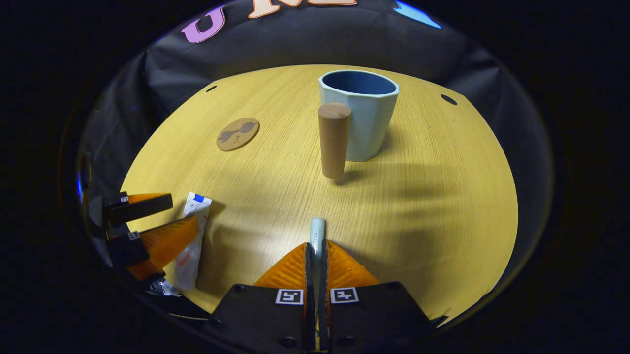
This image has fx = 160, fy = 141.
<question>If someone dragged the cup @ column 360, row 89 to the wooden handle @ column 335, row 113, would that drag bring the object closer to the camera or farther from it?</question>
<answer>closer</answer>
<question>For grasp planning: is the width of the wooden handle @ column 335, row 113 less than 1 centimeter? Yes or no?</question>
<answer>no</answer>
